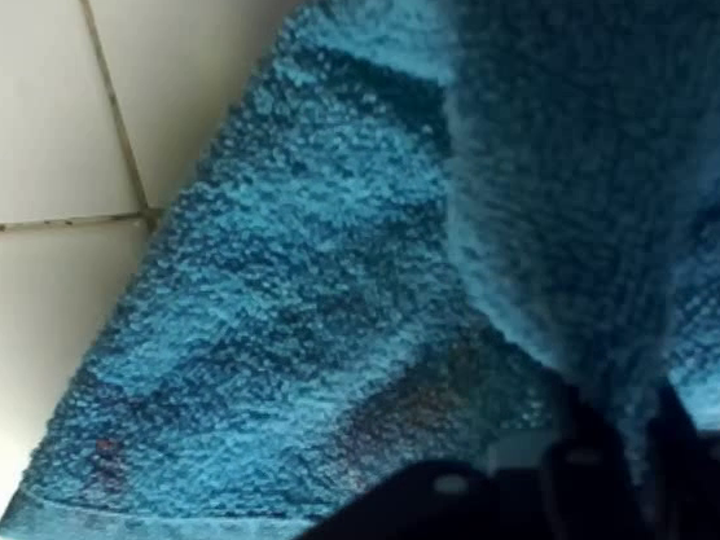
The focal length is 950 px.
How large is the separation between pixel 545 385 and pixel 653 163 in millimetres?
40

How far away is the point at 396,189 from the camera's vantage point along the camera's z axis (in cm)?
19.0

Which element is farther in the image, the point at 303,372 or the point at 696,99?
the point at 303,372

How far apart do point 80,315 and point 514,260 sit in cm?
15.9

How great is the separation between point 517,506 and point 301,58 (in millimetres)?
99

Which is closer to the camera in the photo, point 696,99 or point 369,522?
point 369,522

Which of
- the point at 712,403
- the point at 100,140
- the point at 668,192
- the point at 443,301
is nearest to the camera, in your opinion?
the point at 668,192

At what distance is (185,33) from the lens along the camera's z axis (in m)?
0.226

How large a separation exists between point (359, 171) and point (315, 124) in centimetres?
1.2

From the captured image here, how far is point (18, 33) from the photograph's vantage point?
0.231m

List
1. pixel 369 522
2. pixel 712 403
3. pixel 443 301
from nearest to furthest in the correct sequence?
pixel 369 522
pixel 712 403
pixel 443 301

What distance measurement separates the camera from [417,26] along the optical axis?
6.61 inches

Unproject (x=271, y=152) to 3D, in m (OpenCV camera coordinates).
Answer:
(-0.017, -0.023, 0.191)

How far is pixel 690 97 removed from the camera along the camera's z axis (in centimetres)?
15.0

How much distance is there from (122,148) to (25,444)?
0.109m

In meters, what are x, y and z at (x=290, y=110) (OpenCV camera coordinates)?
(-0.013, -0.031, 0.187)

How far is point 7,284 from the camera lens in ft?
0.878

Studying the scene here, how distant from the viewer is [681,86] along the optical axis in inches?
5.91

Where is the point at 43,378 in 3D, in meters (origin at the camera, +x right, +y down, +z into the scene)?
(-0.091, 0.032, 0.284)

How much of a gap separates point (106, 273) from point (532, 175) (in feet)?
0.487

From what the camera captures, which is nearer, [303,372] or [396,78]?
[396,78]

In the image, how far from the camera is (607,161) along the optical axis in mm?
148

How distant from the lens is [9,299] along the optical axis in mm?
270
